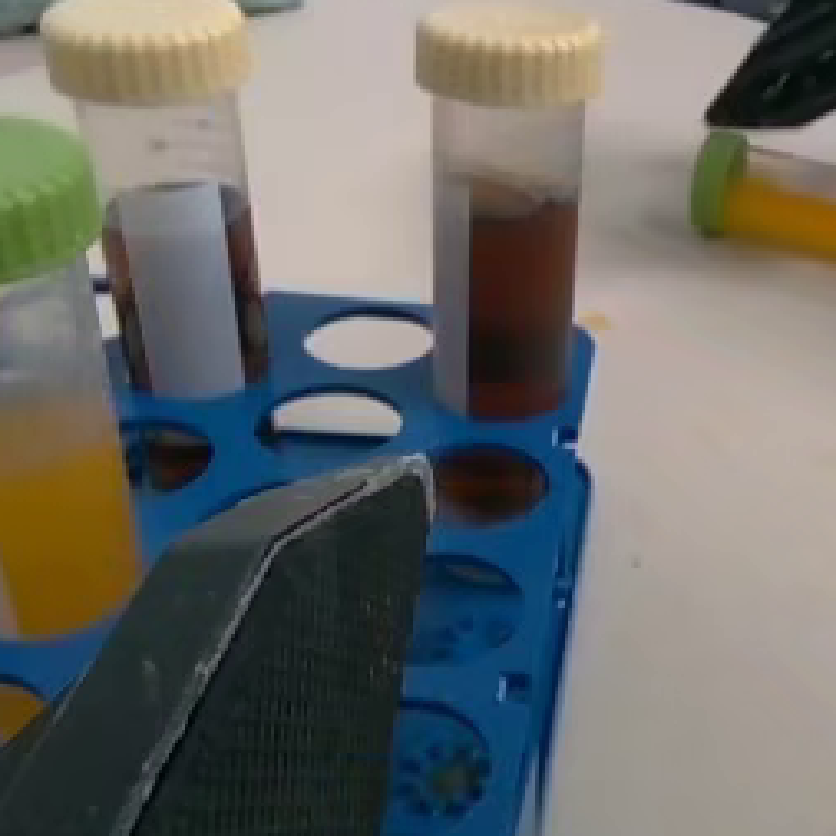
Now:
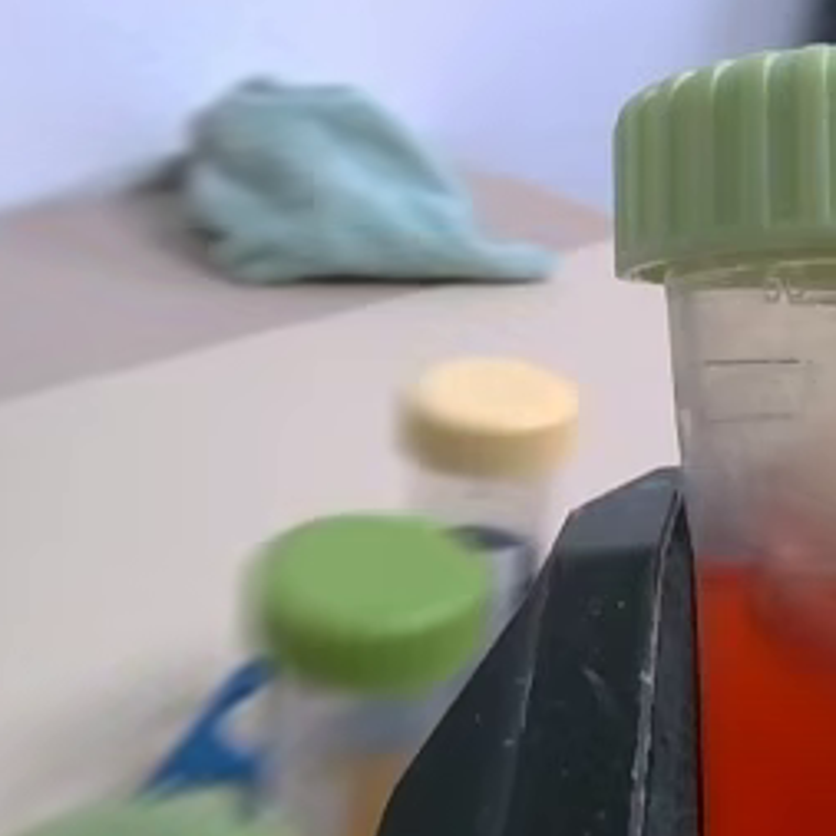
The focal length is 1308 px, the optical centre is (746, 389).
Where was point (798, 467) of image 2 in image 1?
moved
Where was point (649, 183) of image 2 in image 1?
moved
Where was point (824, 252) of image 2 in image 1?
moved
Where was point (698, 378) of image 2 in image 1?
moved
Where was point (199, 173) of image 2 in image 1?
out of view
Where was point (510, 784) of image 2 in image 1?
on the gripper
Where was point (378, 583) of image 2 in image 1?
out of view
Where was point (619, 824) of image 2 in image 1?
on the gripper
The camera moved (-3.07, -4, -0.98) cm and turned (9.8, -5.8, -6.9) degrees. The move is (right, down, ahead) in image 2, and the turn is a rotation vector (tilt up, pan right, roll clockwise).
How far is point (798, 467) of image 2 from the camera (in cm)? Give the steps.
Match in image 1: it moved, so can't triangulate
Depth by eye ~ 8.2 cm
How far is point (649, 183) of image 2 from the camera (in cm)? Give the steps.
Match in image 1: it moved, so can't triangulate
Depth by eye ~ 8.3 cm
